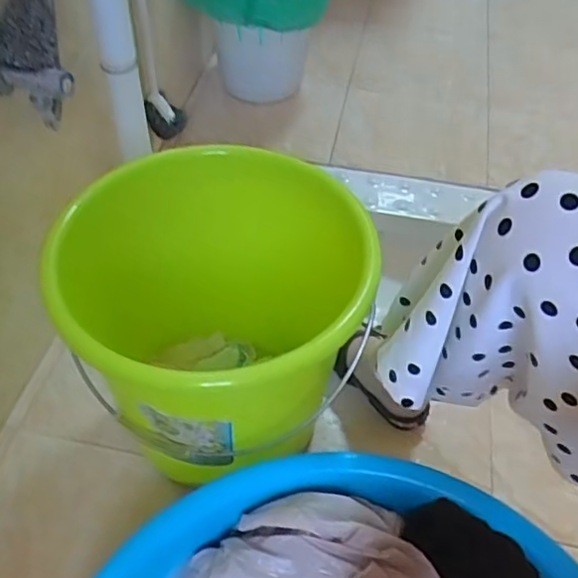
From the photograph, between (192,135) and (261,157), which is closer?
(261,157)

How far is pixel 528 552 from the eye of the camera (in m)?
0.539

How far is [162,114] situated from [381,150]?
0.477m

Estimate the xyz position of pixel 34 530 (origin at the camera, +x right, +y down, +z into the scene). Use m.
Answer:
(-0.292, 0.277, 0.696)

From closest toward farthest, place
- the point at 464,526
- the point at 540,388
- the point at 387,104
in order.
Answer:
the point at 540,388 → the point at 464,526 → the point at 387,104

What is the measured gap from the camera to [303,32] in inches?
42.93

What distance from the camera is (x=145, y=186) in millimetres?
675

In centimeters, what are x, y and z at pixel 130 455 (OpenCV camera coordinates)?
(-19.5, 20.5, 74.8)

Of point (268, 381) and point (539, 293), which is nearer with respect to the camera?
point (539, 293)

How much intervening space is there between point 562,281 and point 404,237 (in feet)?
2.326

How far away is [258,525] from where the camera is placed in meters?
0.539

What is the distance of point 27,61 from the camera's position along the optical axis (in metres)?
0.619

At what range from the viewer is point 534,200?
15.43 inches

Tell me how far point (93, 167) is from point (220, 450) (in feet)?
1.689

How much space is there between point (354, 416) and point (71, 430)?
0.363 metres

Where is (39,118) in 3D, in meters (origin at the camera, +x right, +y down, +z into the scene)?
(-0.281, -0.191, 0.682)

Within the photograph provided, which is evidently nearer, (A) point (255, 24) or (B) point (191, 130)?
(A) point (255, 24)

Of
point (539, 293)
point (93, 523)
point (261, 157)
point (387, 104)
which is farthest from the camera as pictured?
point (387, 104)

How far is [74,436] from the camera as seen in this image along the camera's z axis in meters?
0.766

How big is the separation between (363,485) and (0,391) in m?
0.451

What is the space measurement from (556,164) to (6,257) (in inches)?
43.70

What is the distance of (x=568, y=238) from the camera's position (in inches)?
14.69

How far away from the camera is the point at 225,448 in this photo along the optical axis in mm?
605
